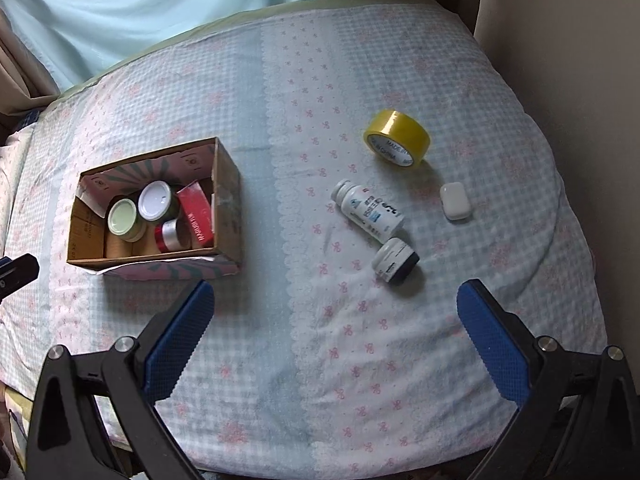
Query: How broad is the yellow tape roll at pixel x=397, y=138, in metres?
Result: Around 0.091 m.
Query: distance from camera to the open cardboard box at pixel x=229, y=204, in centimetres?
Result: Around 39.0 cm.
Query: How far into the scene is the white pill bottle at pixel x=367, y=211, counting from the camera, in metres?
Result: Around 0.386 m.
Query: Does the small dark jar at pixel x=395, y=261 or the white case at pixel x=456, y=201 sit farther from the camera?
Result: The white case.
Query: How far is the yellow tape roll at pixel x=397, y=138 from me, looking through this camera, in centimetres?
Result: Around 37.8 cm.
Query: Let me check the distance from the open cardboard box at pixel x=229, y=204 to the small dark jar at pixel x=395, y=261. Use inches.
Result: Around 9.5 in.
